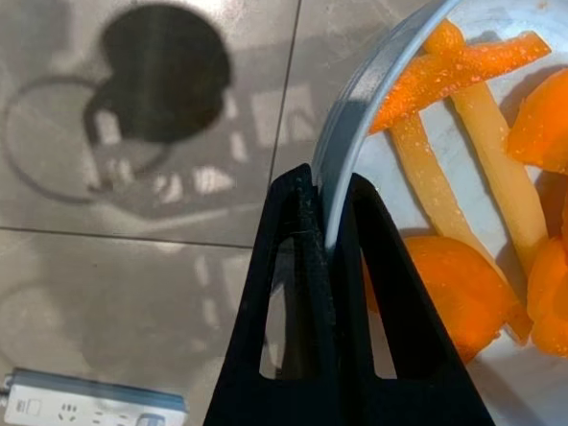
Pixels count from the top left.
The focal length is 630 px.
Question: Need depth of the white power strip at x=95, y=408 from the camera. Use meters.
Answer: 0.733

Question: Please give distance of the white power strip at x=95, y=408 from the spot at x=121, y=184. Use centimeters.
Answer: 27.2

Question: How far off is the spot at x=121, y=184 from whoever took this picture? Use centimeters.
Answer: 68.6

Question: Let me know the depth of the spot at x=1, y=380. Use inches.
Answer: 28.6

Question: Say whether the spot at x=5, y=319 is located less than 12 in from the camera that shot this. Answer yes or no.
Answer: no

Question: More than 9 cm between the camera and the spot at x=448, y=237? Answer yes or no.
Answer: yes

